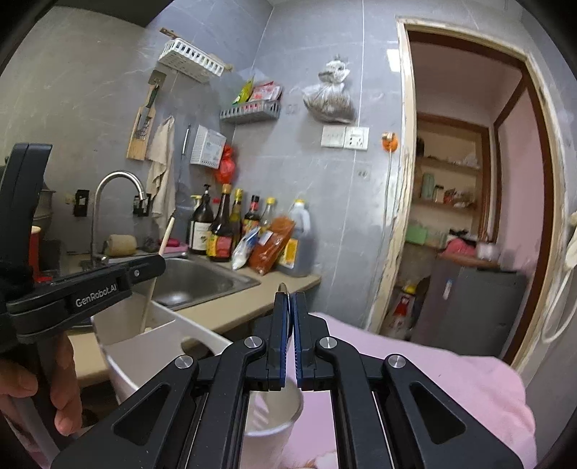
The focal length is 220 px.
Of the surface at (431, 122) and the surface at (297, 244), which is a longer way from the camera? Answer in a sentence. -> It's the surface at (431, 122).
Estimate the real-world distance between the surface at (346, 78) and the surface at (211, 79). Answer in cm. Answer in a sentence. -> It comes to 53.5 centimeters.
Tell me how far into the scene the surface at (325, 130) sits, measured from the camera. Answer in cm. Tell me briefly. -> Looks like 73.3 centimeters.
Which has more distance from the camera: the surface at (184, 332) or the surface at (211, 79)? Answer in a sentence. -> The surface at (211, 79) lies farther out.
